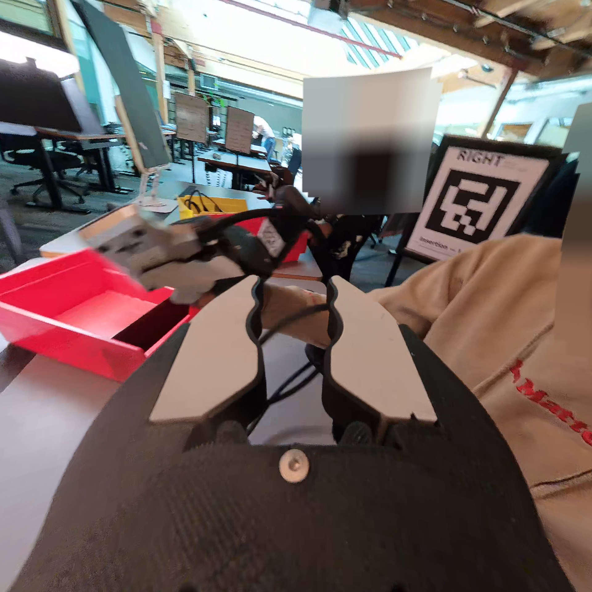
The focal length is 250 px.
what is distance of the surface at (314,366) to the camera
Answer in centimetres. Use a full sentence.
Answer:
The surface at (314,366) is at a depth of 47.9 cm.
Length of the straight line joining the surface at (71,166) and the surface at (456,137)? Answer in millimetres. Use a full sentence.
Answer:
The estimated distance from the surface at (456,137) to the surface at (71,166) is 3904 mm.
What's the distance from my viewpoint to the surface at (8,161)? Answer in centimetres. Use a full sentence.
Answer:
The distance from the camera to the surface at (8,161) is 255.1 cm.
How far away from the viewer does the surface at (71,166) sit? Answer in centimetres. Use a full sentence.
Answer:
The surface at (71,166) appears at a camera distance of 286.4 cm.
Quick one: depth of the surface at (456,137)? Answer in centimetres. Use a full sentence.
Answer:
From where the picture was taken, the surface at (456,137) is about 59.5 cm away.
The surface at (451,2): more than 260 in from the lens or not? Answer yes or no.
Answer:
No
